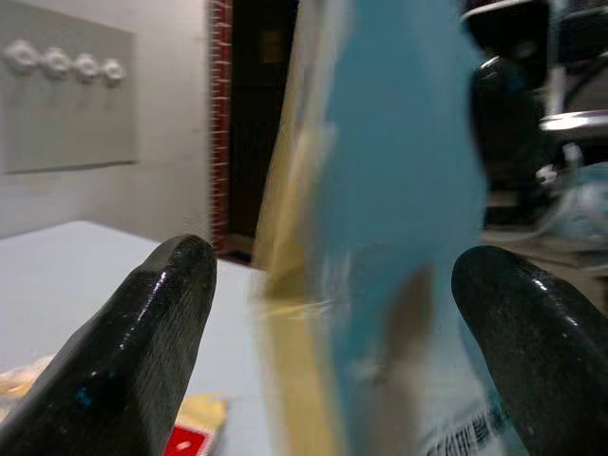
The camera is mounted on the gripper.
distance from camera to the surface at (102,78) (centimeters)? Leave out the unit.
80.9
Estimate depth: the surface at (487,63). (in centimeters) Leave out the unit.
13.4
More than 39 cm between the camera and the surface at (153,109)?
Yes.
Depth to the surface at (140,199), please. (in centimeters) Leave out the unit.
92.7
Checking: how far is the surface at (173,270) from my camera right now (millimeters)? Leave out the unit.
76
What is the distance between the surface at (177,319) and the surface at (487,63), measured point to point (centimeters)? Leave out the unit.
13.3
